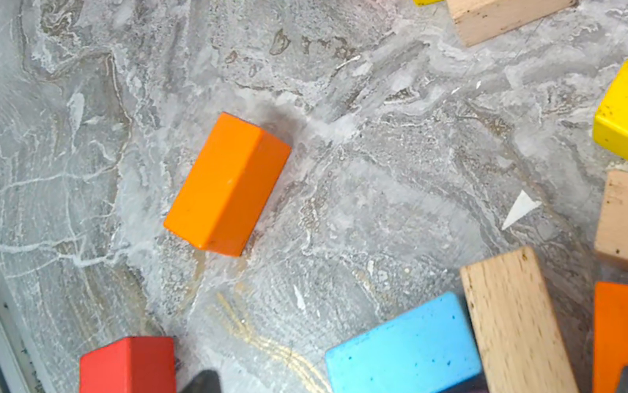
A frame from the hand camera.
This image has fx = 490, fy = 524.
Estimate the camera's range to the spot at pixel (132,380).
I'd say 25.3 cm.
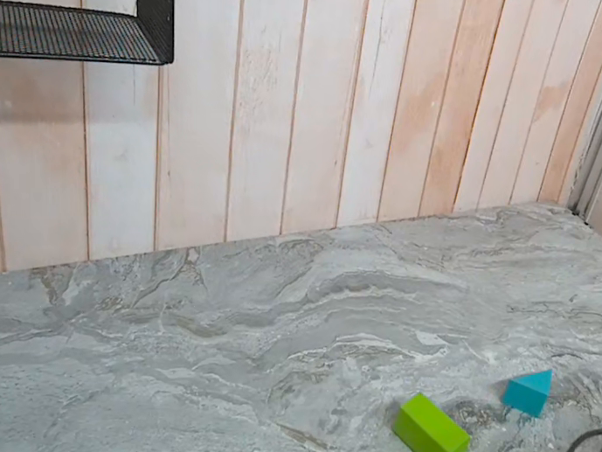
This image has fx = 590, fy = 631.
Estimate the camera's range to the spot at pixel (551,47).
I'd say 78.3 cm.
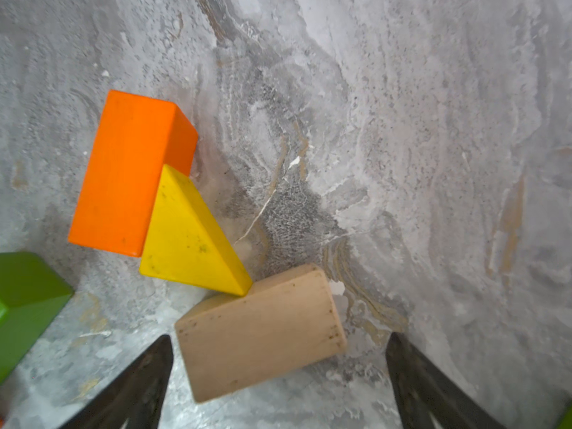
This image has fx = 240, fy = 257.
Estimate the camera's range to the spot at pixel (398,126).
I'd say 12.7 cm.
